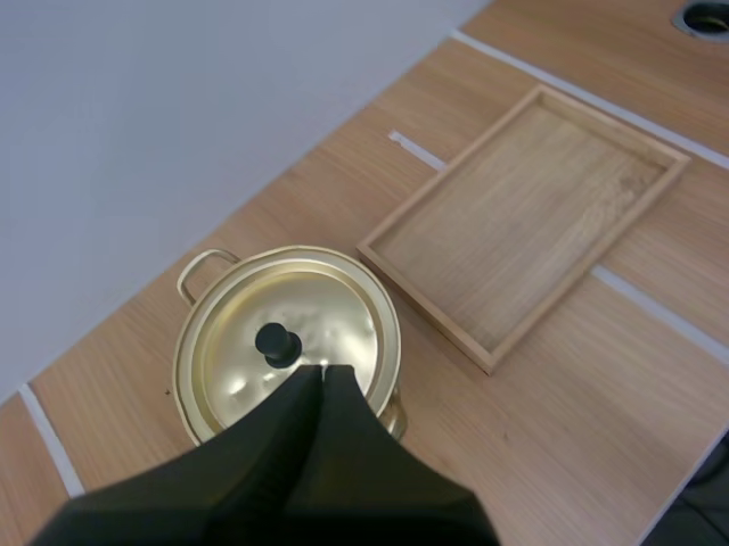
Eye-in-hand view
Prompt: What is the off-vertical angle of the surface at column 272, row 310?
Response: 80 deg

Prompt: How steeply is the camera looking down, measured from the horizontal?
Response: 61 deg

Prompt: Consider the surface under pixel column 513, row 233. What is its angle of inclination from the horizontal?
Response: 0 deg

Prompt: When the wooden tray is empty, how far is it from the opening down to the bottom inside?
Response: 16 millimetres

